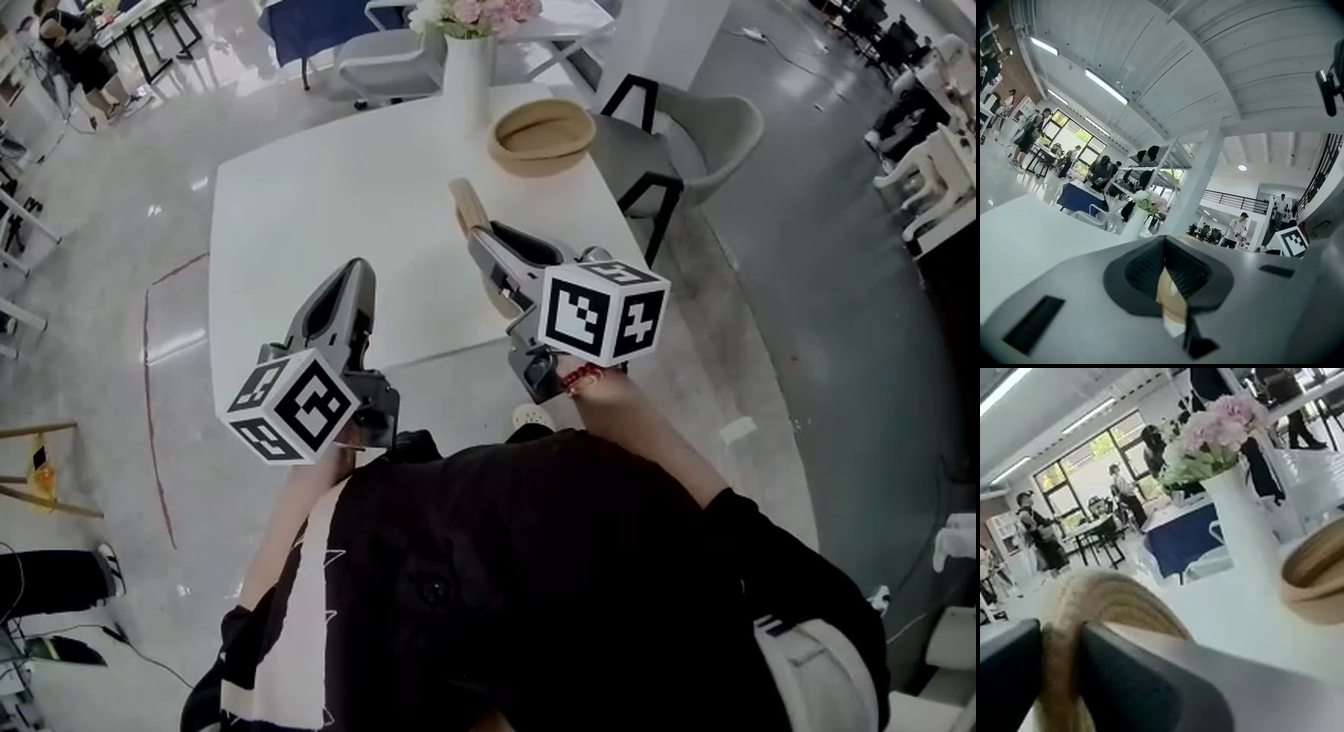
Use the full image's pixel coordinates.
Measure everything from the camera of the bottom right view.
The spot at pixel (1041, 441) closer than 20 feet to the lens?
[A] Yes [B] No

A

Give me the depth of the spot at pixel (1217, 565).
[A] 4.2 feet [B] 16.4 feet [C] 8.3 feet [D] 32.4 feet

A

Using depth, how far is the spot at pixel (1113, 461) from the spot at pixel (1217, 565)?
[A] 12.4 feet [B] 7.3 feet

A

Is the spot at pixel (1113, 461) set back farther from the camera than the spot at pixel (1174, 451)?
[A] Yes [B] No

A

